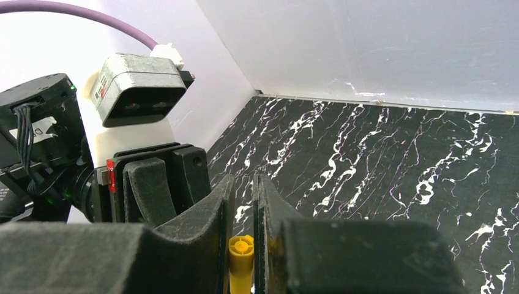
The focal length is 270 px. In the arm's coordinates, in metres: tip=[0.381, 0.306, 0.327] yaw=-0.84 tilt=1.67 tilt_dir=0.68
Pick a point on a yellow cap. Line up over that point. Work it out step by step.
Yellow cap: pixel (240, 242)
Spot straight below the gripper: below the picture
Error right in the picture ≈ 0.007 m
Error up in the picture ≈ -0.046 m (measured parallel to the ground, though from here the point appears above the landing spot)
Picture right, in the arm's axes = (cos(yaw), sin(yaw)) = (cos(-0.84), sin(-0.84)) = (0.667, -0.745)
Picture up, in the arm's axes = (-sin(yaw), cos(yaw)) = (0.745, 0.667)
Move = error right · picture right + error up · picture up = 0.007 · (0.667, -0.745) + (-0.046) · (0.745, 0.667) = (-0.030, -0.036) m
Goal = tip + move = (0.381, 0.306) + (-0.030, -0.036) = (0.351, 0.270) m
Length of the move = √((-0.030)² + (-0.036)²) = 0.047 m
Lined up to begin with (within 0.02 m)? 0.047 ≥ 0.02, so no
